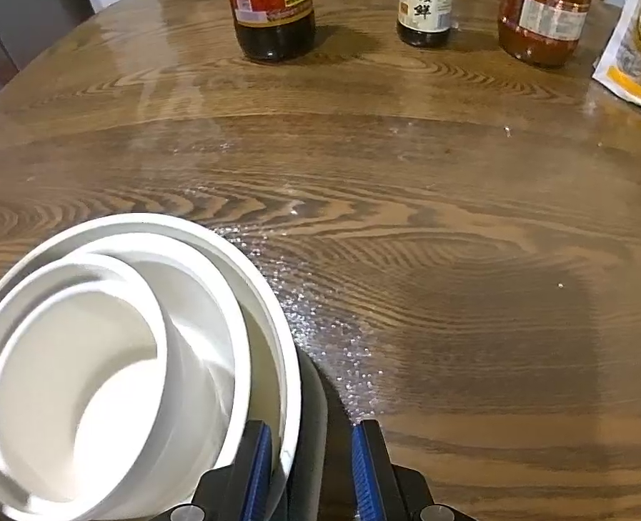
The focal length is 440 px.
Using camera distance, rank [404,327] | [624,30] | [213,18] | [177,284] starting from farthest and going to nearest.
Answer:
[213,18] → [624,30] → [404,327] → [177,284]

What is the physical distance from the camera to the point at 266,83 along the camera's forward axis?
1.035 feet

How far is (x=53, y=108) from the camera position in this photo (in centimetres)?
33.9

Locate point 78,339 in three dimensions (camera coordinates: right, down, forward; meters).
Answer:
(-0.091, 0.027, 0.146)

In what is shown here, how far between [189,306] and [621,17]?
0.38 m

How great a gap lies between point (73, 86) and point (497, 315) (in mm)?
407

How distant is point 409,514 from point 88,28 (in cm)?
58.0

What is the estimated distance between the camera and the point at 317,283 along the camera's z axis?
0.721ft

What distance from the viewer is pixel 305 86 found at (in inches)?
12.19

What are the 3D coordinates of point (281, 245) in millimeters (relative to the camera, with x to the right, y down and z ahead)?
(-20, -8, 233)

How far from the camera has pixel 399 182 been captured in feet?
0.83

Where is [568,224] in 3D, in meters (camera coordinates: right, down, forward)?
(0.147, -0.025, 0.233)

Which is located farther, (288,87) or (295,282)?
(288,87)

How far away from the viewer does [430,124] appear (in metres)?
0.28

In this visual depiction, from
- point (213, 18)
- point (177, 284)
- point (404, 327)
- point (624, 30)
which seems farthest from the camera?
point (213, 18)

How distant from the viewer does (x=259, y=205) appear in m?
0.25

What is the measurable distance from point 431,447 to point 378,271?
90 mm

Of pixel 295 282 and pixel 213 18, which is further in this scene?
pixel 213 18

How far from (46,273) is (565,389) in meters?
0.23

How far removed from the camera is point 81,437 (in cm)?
14.3

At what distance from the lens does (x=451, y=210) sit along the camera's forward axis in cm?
24.0

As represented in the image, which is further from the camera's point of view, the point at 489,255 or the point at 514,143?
the point at 514,143

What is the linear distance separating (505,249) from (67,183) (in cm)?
29.1
